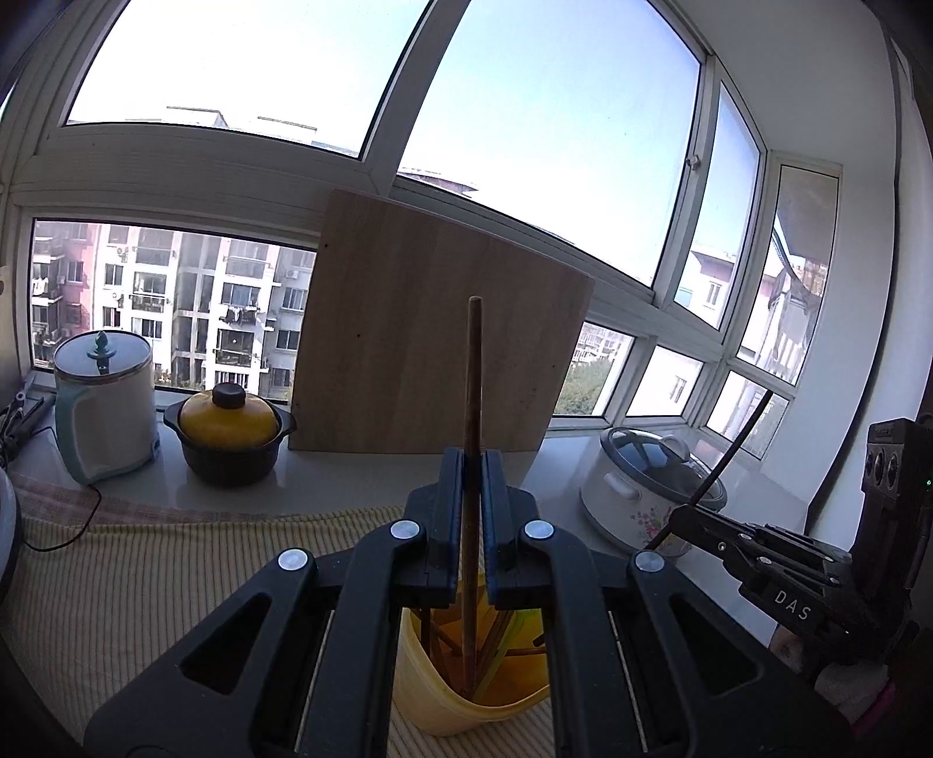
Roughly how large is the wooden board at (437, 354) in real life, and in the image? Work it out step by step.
Real span ≈ 41.2 cm
Opposite edges: (417, 453), (464, 225)
Apparent span = √((464 - 417)² + (453 - 225)²) = 233 px
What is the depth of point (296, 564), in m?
0.063
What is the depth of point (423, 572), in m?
0.069
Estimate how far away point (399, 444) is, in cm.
62.9
